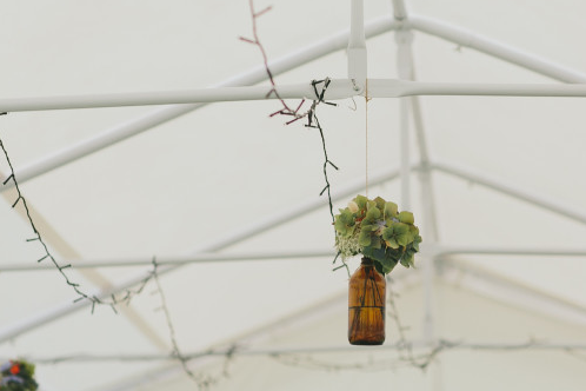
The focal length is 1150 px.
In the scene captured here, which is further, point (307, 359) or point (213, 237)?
point (307, 359)

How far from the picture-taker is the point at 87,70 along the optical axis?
193 inches

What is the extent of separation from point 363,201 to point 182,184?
246 centimetres

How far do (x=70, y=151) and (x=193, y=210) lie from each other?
1.34m

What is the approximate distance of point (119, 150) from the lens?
5.54 meters

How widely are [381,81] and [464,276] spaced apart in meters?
5.21

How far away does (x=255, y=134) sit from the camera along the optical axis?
19.2 feet

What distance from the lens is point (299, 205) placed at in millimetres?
6950

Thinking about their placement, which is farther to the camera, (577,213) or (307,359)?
(307,359)

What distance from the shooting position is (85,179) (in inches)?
223

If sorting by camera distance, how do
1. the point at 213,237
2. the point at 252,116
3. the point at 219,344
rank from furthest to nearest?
the point at 219,344 > the point at 213,237 > the point at 252,116

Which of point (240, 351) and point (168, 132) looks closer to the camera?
point (168, 132)

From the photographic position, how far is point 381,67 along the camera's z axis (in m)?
6.01

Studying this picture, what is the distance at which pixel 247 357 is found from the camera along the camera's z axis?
8777 mm

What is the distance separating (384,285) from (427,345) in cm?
361

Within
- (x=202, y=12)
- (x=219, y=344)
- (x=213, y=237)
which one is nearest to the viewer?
(x=202, y=12)

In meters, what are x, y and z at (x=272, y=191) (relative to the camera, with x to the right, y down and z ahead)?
(-0.12, -0.02, 6.60)

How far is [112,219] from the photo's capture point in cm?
617

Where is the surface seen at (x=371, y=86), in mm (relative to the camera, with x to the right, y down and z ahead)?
(258, -357, 3792)

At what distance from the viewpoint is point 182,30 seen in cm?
489

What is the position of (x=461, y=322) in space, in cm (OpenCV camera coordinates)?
(132, 98, 884)

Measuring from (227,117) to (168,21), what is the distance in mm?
926

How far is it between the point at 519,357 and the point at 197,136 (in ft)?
12.9
